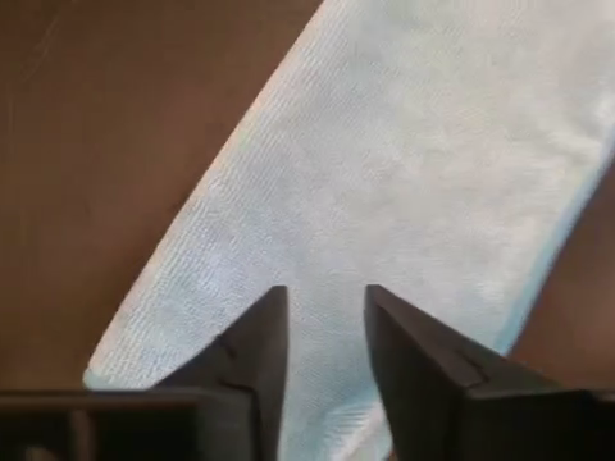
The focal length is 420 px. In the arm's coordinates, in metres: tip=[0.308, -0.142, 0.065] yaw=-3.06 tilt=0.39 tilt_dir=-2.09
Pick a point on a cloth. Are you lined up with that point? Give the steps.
Cloth: pixel (408, 167)
Going straight down, the gripper lands at: (279, 274)
Error right in the image ~ 0.058 m
Error up in the image ~ 0.046 m
Image right, in the arm's axes = (cos(yaw), sin(yaw)) = (cos(-3.06), sin(-3.06)) = (-0.997, -0.082)
Image up, in the arm's axes = (-sin(yaw), cos(yaw)) = (0.082, -0.997)
Move = error right * image right + error up * image up = 0.058 * (-0.997, -0.082) + 0.046 * (0.082, -0.997) = (-0.054, -0.051) m
Goal = tip + move = (0.308, -0.142) + (-0.054, -0.051) = (0.254, -0.193) m
Length of the move = sqrt((-0.054)**2 + (-0.051)**2) = 0.074 m
Lined up (within 0.02 m)? 0.074 >= 0.02, so no
